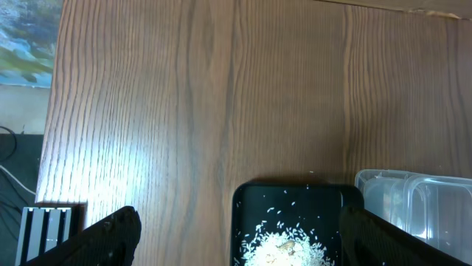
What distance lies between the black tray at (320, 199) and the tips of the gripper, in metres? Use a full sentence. From the fingertips, the distance to the black tray comes to 0.312m.
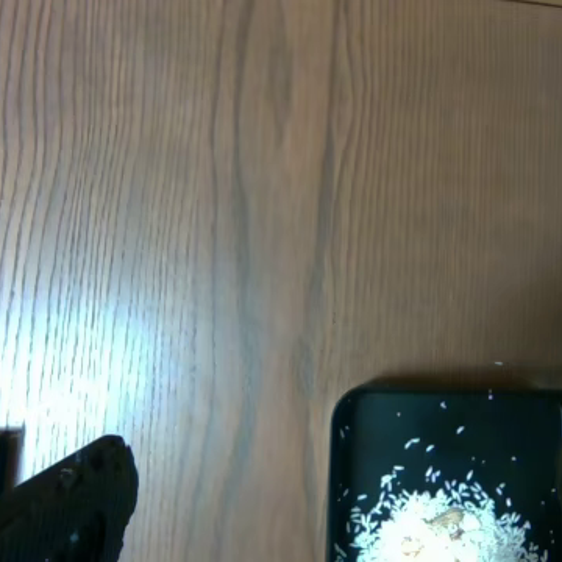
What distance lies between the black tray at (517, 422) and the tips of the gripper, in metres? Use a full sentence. From the fingertips, the distance to the black tray comes to 0.311m.
